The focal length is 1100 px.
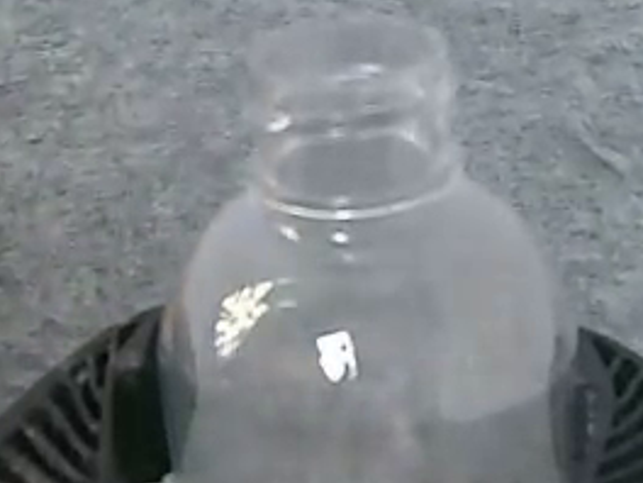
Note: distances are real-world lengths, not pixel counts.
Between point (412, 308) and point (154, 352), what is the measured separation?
2.9cm

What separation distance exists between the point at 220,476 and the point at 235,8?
0.839 ft

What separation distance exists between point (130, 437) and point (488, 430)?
0.121 feet

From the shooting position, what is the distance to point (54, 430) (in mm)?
108

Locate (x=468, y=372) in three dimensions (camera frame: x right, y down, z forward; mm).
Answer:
(15, 13, 114)

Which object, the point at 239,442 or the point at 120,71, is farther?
the point at 120,71

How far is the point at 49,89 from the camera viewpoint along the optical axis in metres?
0.331

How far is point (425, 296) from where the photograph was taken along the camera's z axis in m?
0.115

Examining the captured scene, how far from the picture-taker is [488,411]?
4.51 inches

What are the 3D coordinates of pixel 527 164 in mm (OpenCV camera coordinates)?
(58, -22, 308)

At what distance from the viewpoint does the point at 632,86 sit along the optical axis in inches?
12.88

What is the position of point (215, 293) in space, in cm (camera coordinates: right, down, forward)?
(-1.1, 0.5, 11.8)

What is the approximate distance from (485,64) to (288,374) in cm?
23.7

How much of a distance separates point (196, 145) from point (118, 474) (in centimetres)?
21.2

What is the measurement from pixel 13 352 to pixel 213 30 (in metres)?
0.125

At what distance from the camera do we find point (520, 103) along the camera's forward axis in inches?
12.72

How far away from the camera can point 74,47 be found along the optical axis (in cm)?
34.4

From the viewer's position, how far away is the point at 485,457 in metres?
0.116

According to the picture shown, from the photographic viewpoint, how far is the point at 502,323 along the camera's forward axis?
4.58 inches
